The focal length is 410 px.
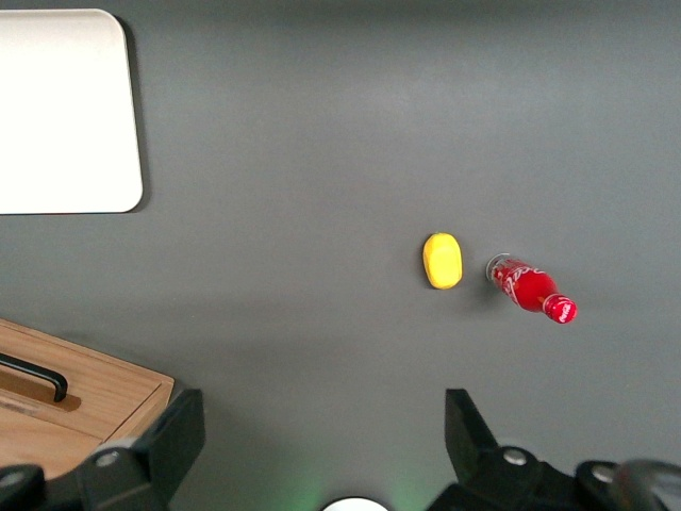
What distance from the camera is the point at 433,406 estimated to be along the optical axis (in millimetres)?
657

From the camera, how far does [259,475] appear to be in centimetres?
68.1

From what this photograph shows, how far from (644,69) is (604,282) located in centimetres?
30.2

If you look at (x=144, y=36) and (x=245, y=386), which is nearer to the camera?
(x=144, y=36)

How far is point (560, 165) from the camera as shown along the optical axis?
582 millimetres

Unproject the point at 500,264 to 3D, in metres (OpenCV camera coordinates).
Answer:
(0.219, 0.012, 0.577)

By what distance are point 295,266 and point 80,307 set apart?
1.104 ft

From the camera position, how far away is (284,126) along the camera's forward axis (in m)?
0.569

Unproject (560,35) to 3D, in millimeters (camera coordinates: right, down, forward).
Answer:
(290, -297, 547)

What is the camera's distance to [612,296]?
622mm

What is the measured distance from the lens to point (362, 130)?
570mm

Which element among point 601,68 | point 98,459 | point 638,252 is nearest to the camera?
point 98,459

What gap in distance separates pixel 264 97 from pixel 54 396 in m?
0.482

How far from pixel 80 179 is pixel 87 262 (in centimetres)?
12.2

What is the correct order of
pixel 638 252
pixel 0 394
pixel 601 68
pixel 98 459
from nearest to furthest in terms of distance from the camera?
pixel 98 459 < pixel 0 394 < pixel 601 68 < pixel 638 252

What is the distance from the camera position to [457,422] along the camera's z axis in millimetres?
118

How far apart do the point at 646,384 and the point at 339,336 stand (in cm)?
50.0

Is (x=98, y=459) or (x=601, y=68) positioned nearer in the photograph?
(x=98, y=459)

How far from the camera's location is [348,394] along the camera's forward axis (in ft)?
2.140

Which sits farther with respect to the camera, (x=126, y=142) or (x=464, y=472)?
(x=126, y=142)

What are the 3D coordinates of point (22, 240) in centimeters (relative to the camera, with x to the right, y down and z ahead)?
(-47.6, -2.4, 59.9)

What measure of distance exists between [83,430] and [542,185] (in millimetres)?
687

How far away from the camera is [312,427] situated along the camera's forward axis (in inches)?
26.14
